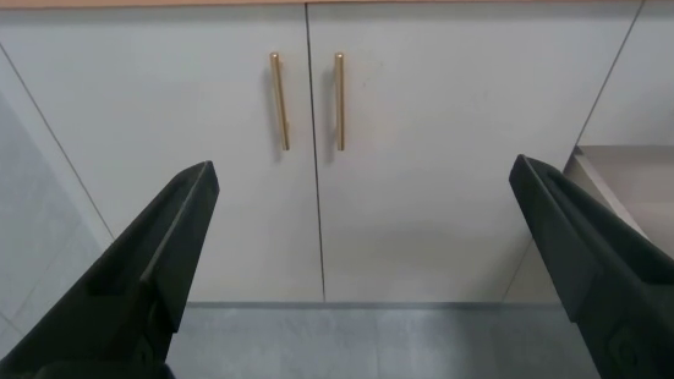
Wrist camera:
depth check: point 338,170 beyond point 164,22? (yes/no) Answer: yes
What's the as-the-crow-flies distance from point 338,170 to point 322,3? [m] Round it. Leave out the unit. Answer: 0.26
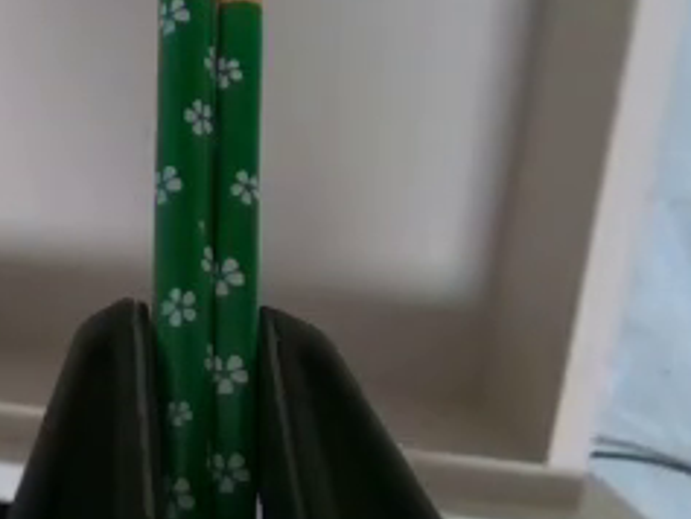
depth check: point 345,225 beyond point 604,1? (yes/no) Answer: yes
What's the as-the-crow-flies distance from point 593,313 to point 604,1? [m] Round it. Leave out the unit. Answer: 0.14
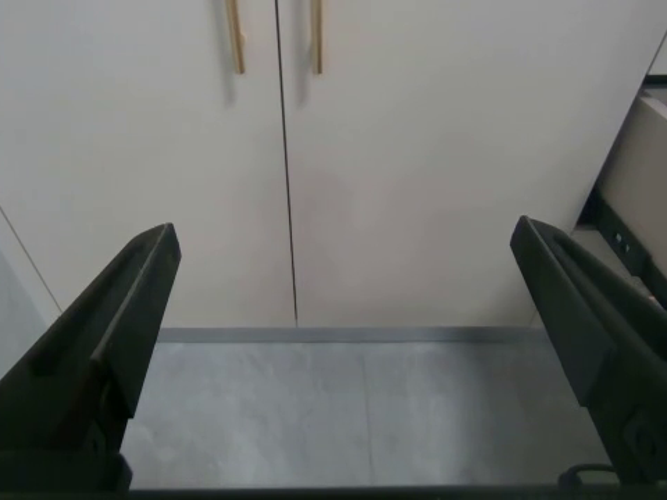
depth check: point 52,170 beyond point 70,68? (yes/no) Answer: yes
What's the as-the-crow-flies distance from point 445,190 to point 261,459? [m] Round it. Leave out the unit. Answer: 0.50
